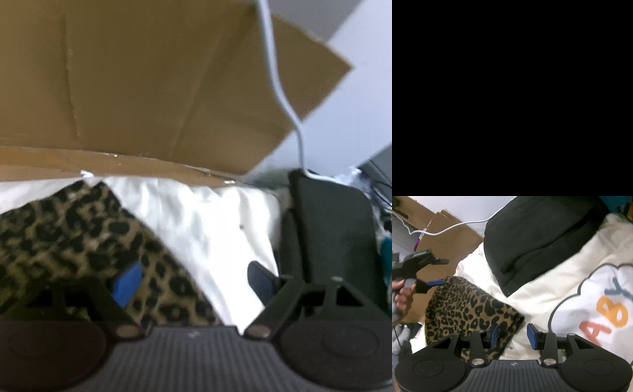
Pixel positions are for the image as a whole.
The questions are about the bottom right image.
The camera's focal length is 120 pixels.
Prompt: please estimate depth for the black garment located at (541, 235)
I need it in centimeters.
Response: I'd say 17.7 centimeters.

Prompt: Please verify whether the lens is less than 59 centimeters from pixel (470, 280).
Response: Yes

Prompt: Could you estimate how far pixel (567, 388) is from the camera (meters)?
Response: 0.035 meters.

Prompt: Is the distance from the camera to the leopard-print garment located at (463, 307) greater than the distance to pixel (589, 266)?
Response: Yes

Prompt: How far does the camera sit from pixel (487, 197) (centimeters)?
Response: It's 32.0 centimeters away.

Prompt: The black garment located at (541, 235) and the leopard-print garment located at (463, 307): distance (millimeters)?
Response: Roughly 220 millimeters.

